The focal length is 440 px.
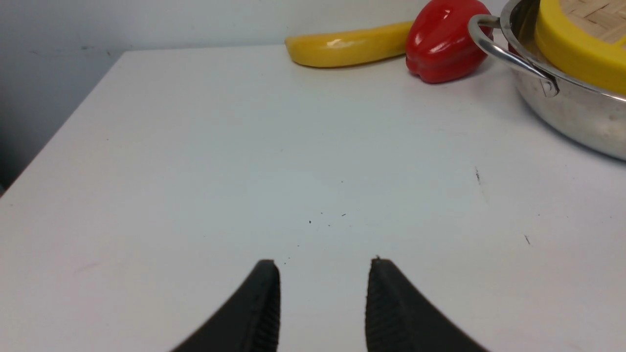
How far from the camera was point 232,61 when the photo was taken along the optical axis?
51.6 cm

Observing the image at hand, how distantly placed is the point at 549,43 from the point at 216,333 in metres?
0.37

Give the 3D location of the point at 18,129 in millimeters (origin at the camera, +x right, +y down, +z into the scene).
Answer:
(-444, -78, 665)

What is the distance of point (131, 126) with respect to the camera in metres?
0.43

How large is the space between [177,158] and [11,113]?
0.42m

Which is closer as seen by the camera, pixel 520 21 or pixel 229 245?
pixel 229 245

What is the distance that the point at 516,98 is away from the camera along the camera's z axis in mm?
417

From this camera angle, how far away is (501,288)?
10.45 inches

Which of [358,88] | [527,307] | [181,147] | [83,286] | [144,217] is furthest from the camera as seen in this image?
[358,88]

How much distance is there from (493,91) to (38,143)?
25.57 inches

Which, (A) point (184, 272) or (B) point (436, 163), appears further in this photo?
(B) point (436, 163)

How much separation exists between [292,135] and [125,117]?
0.17 m

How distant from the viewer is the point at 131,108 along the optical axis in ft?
1.48

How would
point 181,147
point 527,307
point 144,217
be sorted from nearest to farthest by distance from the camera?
point 527,307 → point 144,217 → point 181,147

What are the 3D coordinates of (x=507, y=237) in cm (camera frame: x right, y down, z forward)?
(12.8, 3.7, 29.4)

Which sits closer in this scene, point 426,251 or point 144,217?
point 426,251

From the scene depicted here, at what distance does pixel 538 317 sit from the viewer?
25.0 cm

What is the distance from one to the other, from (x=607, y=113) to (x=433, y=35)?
0.559 feet

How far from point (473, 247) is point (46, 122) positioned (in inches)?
24.82

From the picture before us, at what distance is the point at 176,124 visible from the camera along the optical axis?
423mm

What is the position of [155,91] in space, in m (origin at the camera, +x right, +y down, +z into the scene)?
(-0.171, -0.097, 0.476)

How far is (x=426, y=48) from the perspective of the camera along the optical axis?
0.42 metres

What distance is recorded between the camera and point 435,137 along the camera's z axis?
1.252 ft
